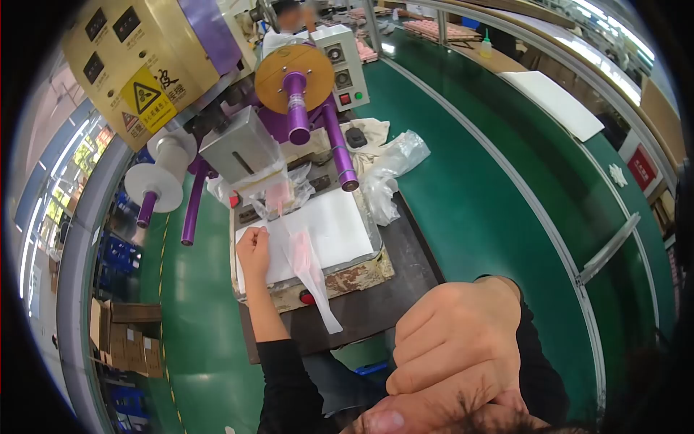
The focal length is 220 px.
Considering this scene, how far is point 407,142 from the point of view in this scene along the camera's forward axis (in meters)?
0.519

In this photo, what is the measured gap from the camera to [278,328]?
41.3cm

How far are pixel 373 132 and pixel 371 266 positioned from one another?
399mm

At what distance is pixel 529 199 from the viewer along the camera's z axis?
1.449 ft

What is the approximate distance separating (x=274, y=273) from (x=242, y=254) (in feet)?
0.300

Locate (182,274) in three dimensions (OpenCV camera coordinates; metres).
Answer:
(-1.717, 0.606, 1.689)

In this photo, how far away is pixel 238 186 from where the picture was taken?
1.457ft

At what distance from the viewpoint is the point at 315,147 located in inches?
24.93

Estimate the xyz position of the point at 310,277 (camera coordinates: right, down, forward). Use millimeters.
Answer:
(-87, 128, 435)

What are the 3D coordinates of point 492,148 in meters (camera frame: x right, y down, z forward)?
(0.401, -0.191, 0.532)

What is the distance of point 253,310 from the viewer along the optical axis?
0.410m

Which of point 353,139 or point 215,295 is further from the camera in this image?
point 215,295

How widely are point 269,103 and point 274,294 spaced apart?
413 millimetres

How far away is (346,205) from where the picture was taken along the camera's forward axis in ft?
1.699

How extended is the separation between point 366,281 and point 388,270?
2.27 inches

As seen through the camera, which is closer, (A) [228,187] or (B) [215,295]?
(A) [228,187]

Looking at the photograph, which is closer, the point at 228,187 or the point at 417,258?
the point at 228,187

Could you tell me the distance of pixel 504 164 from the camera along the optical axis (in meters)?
0.503

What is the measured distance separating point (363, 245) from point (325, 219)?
0.107 m

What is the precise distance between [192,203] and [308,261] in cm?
29.6

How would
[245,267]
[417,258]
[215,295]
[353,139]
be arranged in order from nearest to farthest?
[245,267] → [417,258] → [353,139] → [215,295]

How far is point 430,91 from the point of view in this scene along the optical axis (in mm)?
716

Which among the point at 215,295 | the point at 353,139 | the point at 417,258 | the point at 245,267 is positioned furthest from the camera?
the point at 215,295
